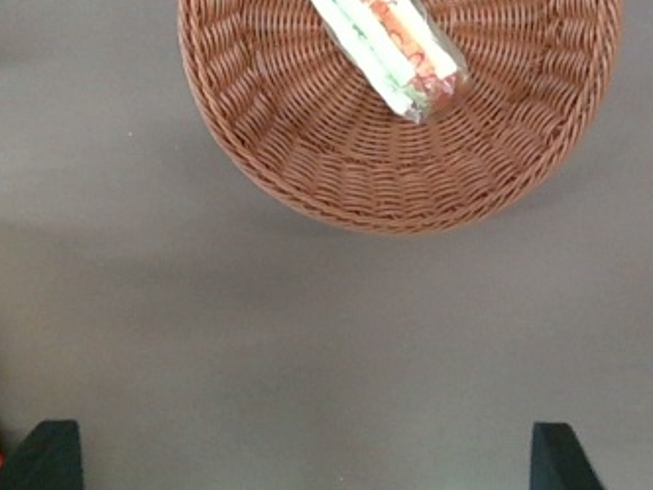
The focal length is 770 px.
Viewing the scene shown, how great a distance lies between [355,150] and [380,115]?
33mm

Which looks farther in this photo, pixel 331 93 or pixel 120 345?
pixel 120 345

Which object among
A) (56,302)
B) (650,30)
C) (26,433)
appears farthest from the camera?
(26,433)

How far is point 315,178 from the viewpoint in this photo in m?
0.559

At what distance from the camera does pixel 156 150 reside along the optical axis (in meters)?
0.595

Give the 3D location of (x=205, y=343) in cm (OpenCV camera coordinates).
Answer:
(-10.1, 8.2, 65.8)

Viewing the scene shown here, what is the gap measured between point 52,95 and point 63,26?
0.054 metres

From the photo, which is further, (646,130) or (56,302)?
(56,302)

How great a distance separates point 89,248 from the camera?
24.84 inches

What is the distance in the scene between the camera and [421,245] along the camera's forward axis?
0.612 metres

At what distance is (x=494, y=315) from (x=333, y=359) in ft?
0.461

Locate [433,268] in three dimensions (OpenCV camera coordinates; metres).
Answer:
(0.087, 0.018, 0.619)

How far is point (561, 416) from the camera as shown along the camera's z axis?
0.665 metres

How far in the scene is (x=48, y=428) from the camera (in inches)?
5.79

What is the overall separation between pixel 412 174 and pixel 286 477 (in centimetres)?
31.1

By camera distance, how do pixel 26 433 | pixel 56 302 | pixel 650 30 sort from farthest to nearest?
pixel 26 433 > pixel 56 302 > pixel 650 30

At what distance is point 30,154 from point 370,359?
1.050 feet

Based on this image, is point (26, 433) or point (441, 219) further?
point (26, 433)

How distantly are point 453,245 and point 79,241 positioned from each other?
0.988 feet

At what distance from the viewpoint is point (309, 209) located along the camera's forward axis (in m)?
0.549

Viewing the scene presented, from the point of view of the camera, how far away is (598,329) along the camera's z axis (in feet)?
2.071

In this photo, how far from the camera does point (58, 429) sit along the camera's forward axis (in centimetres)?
14.6

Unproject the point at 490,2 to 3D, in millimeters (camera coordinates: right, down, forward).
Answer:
(116, -171, 522)
